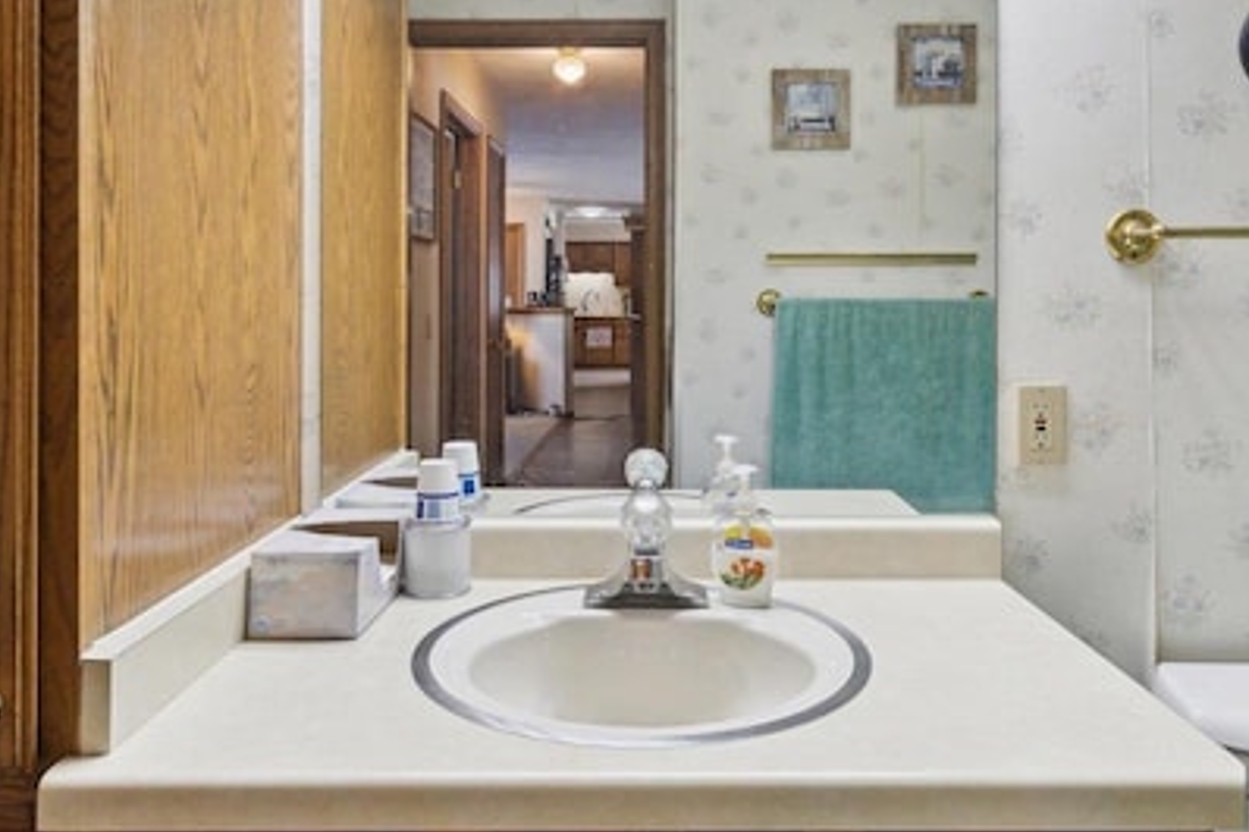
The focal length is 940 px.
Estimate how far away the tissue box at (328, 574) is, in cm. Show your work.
Edge pixels: (245, 582), (392, 582)
Physical span: about 16.5 cm
Apparent span = 392 - 245 = 147 px
Distance = focal length * physical span / apparent span = 940 * 16.5 / 147 = 105.5 cm
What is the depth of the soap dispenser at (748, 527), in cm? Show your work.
Edge pixels: (745, 463), (744, 608)
Physical span: about 17.7 cm
Apparent span = sqrt((745 - 744)^2 + (608 - 463)^2) = 145 px
Distance = focal length * physical span / apparent span = 940 * 17.7 / 145 = 114.7 cm
